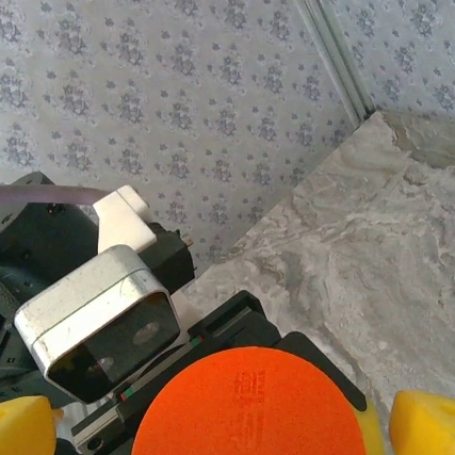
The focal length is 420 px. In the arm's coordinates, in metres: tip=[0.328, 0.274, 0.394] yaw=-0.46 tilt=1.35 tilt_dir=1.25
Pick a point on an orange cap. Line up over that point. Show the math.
Orange cap: at (250, 431)
Going straight down, the gripper lands at: (222, 413)
Gap right in the picture ≈ 0.008 m
Gap up in the picture ≈ -0.006 m
Picture right, in the arm's axes = (cos(yaw), sin(yaw)) = (cos(-0.46), sin(-0.46)) = (0.896, -0.444)
Picture up, in the arm's axes = (-sin(yaw), cos(yaw)) = (0.444, 0.896)
Move = gap right × picture right + gap up × picture up = 0.008 × (0.896, -0.444) + (-0.006) × (0.444, 0.896) = (0.005, -0.009) m
Target = tip + move = (0.328, 0.274) + (0.005, -0.009) = (0.333, 0.265) m
Distance to move = √(0.005² + (-0.009)²) = 0.010 m
Lined up already (within 0.02 m)? 0.010 < 0.02, so yes
